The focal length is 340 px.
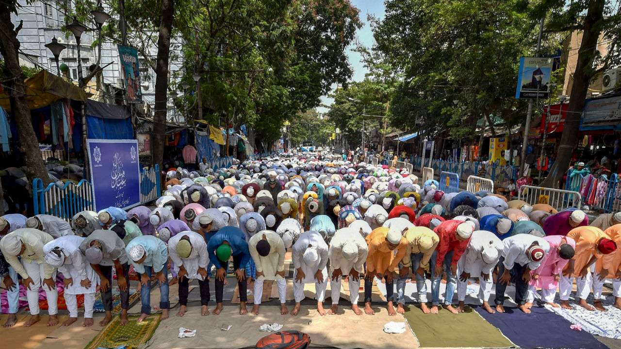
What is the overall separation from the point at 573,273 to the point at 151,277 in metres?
5.97

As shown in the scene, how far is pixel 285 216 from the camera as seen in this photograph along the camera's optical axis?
6.17 metres

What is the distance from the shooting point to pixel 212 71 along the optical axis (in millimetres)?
12961

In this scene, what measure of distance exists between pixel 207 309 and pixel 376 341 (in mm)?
2363

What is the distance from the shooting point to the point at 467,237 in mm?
4430

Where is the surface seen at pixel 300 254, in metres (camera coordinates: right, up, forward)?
(-0.14, -1.07, 4.53)

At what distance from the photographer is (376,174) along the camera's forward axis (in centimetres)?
1116

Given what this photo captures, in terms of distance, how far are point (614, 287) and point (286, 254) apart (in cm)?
543

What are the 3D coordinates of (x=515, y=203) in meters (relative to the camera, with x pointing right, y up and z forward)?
(3.96, -0.57, 6.51)

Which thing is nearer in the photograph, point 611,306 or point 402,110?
point 611,306

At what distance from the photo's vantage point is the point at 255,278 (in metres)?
4.69

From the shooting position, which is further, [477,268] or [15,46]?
[15,46]

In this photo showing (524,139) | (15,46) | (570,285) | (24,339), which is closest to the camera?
(24,339)

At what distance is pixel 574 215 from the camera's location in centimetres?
505

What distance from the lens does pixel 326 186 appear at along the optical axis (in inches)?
336

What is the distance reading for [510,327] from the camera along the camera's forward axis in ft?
14.6

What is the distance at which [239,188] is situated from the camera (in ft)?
27.3

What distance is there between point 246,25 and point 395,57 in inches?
451

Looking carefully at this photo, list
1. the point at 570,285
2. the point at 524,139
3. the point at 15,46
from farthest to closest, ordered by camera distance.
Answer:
the point at 524,139 → the point at 15,46 → the point at 570,285

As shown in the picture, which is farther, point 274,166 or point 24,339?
point 274,166

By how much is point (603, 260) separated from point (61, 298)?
7.85m

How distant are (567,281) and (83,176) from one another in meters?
10.5

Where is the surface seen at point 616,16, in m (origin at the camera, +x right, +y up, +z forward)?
(8.02, 4.13, 8.82)
